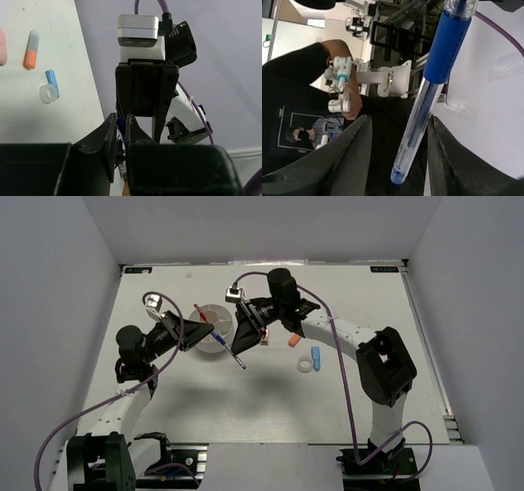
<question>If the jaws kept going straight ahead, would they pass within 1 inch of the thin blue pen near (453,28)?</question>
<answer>no</answer>
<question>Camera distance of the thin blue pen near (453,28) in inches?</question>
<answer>4 inches</answer>
